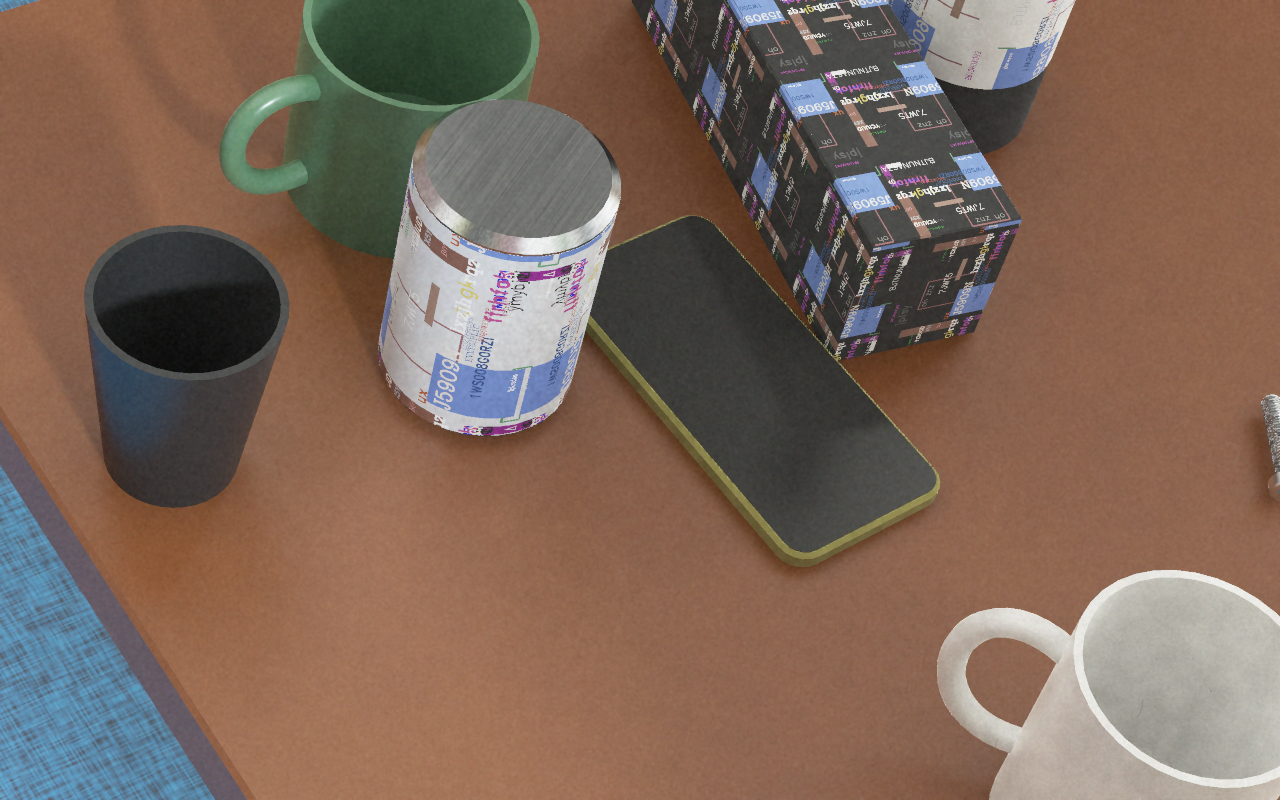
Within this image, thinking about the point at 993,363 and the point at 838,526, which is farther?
the point at 993,363

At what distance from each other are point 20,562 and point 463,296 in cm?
98.3

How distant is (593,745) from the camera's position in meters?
1.001

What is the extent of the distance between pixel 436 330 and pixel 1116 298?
307mm

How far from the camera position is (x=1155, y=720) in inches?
40.46

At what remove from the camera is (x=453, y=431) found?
107.0cm

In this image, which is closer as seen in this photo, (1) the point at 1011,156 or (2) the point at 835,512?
(2) the point at 835,512

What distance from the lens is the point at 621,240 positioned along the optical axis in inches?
45.39

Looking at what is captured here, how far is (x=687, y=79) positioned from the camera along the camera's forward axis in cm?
120.4

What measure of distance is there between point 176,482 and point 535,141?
17.3 cm

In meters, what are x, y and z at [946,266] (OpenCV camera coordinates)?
(0.117, -0.051, 1.111)

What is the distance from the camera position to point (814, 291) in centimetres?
113.3

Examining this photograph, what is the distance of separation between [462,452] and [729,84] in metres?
0.202

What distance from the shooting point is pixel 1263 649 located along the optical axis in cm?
97.3

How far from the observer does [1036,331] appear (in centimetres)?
116.4

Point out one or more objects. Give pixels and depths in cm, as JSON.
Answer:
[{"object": "can", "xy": [496, 266], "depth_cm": 100.0}, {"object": "mug", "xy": [1150, 682], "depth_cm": 101.4}]

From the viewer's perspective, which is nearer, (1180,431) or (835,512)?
(835,512)

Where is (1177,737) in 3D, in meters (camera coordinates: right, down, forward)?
(0.190, 0.119, 1.027)
